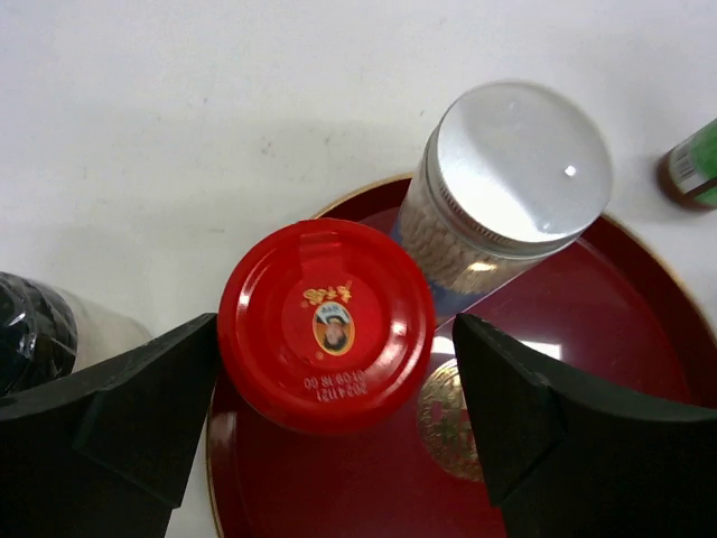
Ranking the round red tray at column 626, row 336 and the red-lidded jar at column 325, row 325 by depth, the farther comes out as the round red tray.
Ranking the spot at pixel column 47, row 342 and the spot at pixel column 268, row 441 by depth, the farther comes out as the spot at pixel column 268, row 441.
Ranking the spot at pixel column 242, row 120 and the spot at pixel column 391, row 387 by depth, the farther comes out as the spot at pixel column 242, row 120.
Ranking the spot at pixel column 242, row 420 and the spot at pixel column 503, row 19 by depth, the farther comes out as the spot at pixel column 503, row 19.
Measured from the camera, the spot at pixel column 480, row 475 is 24.7 centimeters away.
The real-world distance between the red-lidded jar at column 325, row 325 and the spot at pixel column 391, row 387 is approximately 2.6 centimeters.
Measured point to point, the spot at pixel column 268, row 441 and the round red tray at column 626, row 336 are 23.2 centimeters apart.
